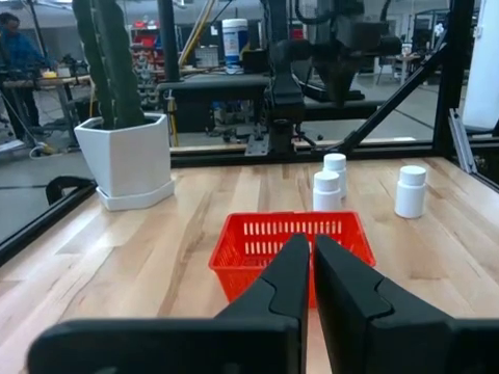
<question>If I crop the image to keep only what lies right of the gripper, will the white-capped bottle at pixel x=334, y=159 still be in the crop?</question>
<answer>yes</answer>
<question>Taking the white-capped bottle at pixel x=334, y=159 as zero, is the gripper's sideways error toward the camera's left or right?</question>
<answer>left</answer>
